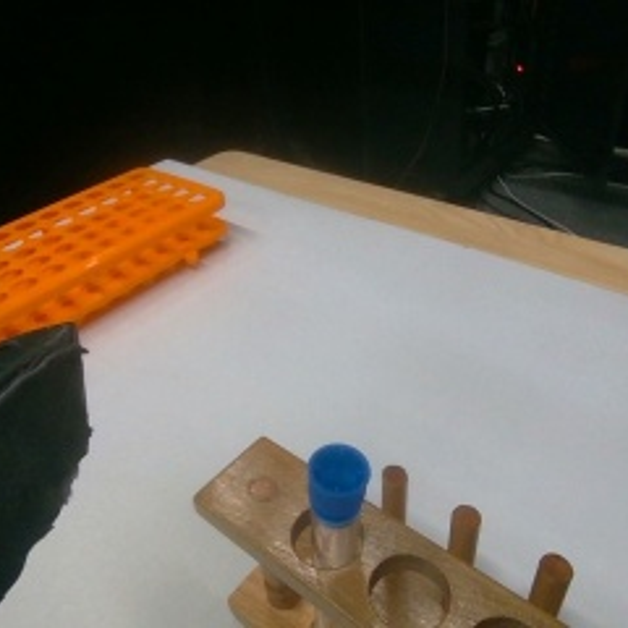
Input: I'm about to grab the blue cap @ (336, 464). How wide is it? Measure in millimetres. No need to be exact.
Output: 14 millimetres
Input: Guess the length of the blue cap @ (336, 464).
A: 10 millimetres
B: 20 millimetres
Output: B
